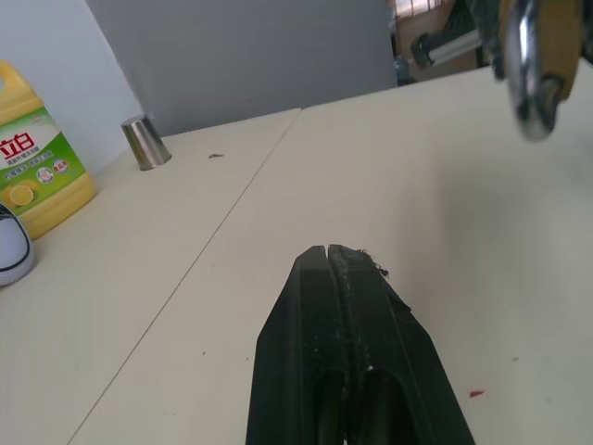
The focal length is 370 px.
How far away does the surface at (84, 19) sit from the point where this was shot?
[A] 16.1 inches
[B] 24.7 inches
[B] 24.7 inches
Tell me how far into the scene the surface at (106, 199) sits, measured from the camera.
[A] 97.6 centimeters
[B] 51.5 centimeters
[B] 51.5 centimeters
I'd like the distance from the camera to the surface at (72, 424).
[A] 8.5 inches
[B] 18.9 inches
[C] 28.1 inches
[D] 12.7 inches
[A] 8.5 inches
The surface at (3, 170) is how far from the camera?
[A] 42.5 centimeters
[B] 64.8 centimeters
[A] 42.5 centimeters
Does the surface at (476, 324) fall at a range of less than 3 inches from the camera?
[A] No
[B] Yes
[A] No
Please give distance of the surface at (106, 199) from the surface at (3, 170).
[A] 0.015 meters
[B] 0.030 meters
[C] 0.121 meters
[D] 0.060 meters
[C] 0.121 meters
